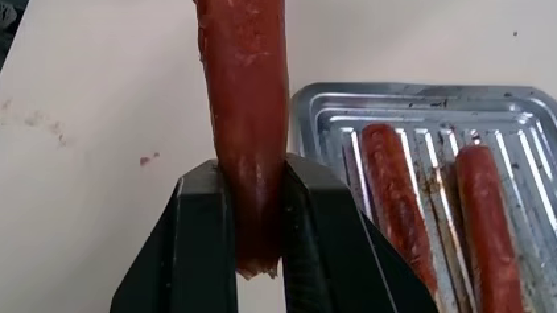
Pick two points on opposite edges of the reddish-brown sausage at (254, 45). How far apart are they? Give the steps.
True span ≈ 1.6 cm
Edge pixels: (198, 46), (286, 45)
Span in pixels = sqrt((286 - 198)^2 + (46 - 45)^2) = 88 px
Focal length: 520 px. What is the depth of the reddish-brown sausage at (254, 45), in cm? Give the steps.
Distance = focal length * true span / span in pixels = 520 * 1.6 / 88 = 9.5 cm
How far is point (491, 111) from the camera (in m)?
0.256
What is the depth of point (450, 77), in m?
0.269
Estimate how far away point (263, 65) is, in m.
0.091
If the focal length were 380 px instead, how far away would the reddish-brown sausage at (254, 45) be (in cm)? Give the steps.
Distance = focal length * true span / span in pixels = 380 * 1.6 / 88 = 6.9 cm
